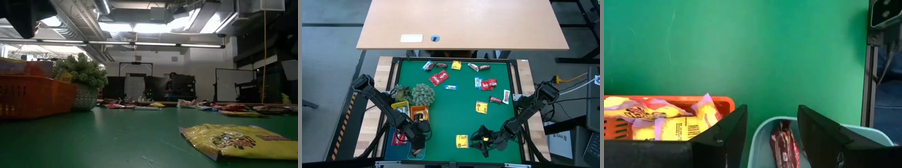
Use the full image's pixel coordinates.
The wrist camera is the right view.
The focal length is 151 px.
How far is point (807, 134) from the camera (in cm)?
8.3
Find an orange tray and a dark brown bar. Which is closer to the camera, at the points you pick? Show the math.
Orange tray: pixel (673, 100), depth ≈ 14.7 cm
Dark brown bar: pixel (784, 144), depth ≈ 18.0 cm
Compare the depths: 14.7 < 18.0
Closer: orange tray
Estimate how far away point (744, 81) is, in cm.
21.6
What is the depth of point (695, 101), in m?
0.15
